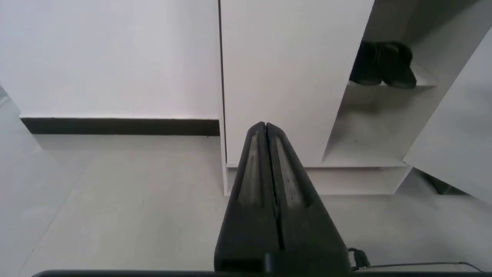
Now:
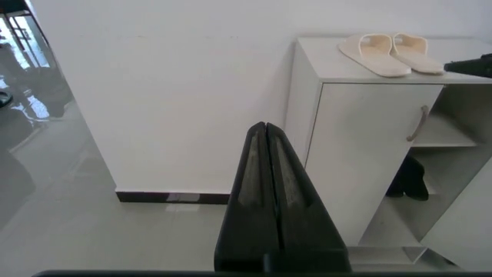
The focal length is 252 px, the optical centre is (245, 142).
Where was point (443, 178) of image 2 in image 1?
[431, 66]
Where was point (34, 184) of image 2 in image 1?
out of view
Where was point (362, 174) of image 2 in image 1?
[312, 27]
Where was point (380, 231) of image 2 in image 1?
[353, 149]
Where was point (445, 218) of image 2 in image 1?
[434, 117]
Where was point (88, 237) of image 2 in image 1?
out of view
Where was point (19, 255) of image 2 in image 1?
out of view
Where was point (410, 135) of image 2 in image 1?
out of view
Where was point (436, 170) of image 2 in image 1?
[422, 60]
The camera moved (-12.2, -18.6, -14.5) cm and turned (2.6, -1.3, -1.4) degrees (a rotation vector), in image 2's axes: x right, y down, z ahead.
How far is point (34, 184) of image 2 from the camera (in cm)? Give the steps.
Same point in image 1: out of view, so can't triangulate
Depth by eye ~ 78.1 cm
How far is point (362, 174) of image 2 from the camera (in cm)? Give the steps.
Same point in image 1: (312, 27)
Lens distortion: small
Corrected for the turn = (312, 27) rotated by (-2.6, 1.3, 1.4) degrees = (319, 42)
Parallax in y = 42 - 174 = -132 px
Pixels from centre = 42 - 142 = -100 px
Depth = (focal length * move down - pixels from centre * move ahead) / parallax = (252 * (-18.6) - (-100) * (-14.5)) / (-132) = (-4687.2 - 1450) / (-132) = -6137.2 / (-132) = 46.5 cm
